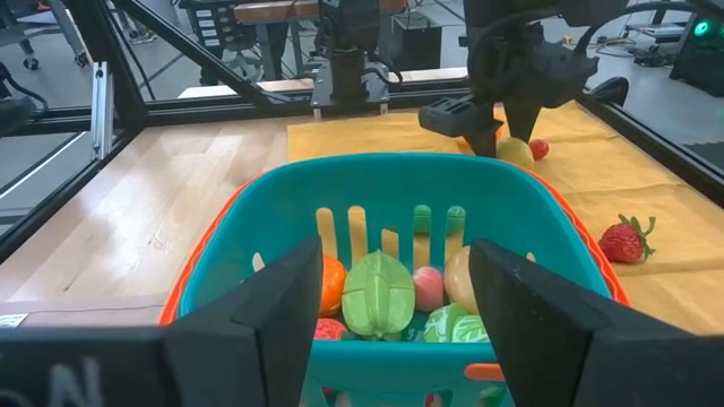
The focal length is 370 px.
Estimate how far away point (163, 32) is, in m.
0.528
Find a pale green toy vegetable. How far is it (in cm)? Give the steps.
Position in the image: (378, 297)
Opposite edges: (343, 289), (414, 302)
Size in the image = sqrt((414 - 343)^2 + (302 - 289)^2) = 72 px
True size: about 5.0 cm
Depth = focal length * true size / size in the image = 370 * 5.0 / 72 = 25.7 cm
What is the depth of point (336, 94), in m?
0.594
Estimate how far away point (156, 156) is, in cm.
52.2
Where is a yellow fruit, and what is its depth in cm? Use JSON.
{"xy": [514, 152], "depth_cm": 40.1}
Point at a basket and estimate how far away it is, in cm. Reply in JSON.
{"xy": [386, 373], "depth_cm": 15.7}
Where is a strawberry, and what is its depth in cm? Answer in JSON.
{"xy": [622, 242], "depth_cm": 31.0}
